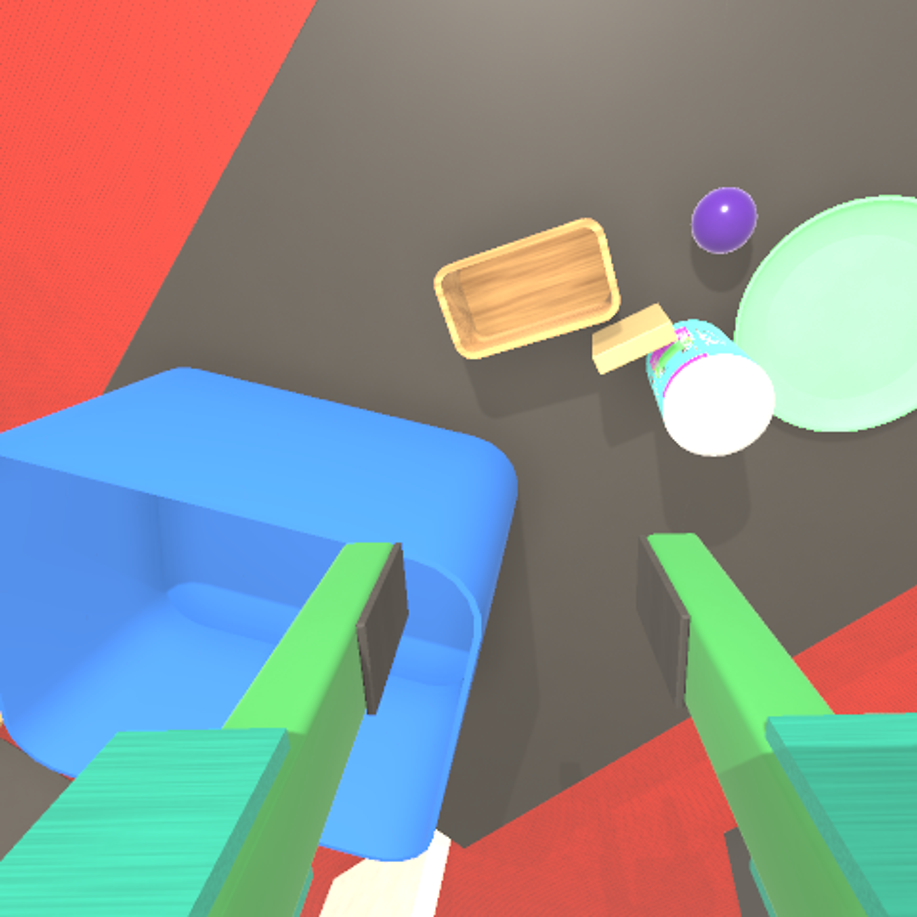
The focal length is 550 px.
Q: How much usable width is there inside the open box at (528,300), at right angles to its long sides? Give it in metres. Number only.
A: 0.058
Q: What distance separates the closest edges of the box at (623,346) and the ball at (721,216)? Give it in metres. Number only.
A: 0.048
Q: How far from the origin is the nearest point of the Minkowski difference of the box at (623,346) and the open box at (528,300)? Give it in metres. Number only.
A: 0.016
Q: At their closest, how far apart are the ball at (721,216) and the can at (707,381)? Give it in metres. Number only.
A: 0.050
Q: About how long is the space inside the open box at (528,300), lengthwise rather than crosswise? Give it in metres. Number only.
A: 0.112
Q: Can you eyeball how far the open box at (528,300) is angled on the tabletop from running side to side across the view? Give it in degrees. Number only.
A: 20
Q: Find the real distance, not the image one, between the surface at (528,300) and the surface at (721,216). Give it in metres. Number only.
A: 0.150
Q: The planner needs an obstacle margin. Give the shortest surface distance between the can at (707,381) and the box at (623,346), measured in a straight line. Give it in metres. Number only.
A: 0.007
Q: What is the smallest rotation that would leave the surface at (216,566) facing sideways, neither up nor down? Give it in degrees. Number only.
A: 90
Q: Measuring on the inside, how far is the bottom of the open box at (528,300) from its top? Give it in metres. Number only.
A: 0.059
